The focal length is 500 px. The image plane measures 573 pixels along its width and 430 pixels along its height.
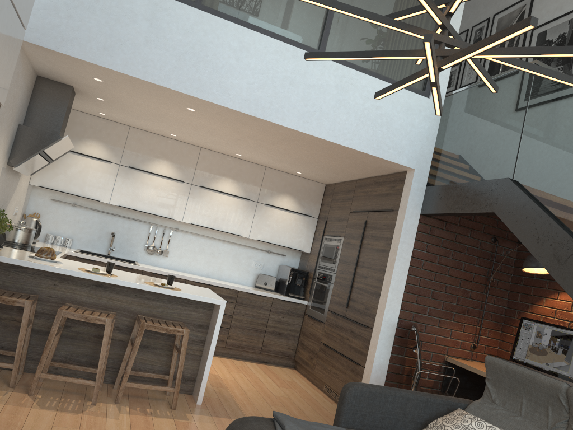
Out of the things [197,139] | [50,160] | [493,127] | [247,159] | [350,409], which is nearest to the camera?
[350,409]

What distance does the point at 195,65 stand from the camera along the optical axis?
4016 mm

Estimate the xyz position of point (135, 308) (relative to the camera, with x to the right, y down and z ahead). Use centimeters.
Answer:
(-123, 76, 406)

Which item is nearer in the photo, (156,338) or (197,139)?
(156,338)

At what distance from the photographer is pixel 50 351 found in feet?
12.1

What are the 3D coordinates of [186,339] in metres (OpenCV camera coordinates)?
(-0.76, 0.95, 3.79)

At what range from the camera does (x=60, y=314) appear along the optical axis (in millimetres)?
3442

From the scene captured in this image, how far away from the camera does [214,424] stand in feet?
11.9

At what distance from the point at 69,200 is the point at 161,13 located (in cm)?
291

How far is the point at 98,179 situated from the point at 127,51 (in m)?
2.26

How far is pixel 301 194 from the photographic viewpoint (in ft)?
21.4

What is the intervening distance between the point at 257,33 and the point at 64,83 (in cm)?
187

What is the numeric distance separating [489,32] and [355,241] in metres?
3.37

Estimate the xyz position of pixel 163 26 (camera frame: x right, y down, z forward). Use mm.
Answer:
(-975, -1495, 3939)

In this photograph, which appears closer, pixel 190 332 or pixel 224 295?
pixel 190 332

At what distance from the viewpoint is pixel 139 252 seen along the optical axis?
6.16 metres

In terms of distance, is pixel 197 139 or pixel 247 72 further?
pixel 197 139

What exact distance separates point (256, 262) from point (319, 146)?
244cm

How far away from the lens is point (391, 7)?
15.3ft

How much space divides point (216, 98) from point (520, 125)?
2399 millimetres

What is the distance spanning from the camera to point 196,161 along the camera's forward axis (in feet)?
20.0

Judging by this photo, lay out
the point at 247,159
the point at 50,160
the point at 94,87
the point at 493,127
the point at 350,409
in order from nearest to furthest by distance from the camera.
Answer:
the point at 350,409, the point at 493,127, the point at 94,87, the point at 50,160, the point at 247,159

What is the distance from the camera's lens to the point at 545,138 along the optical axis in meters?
3.54
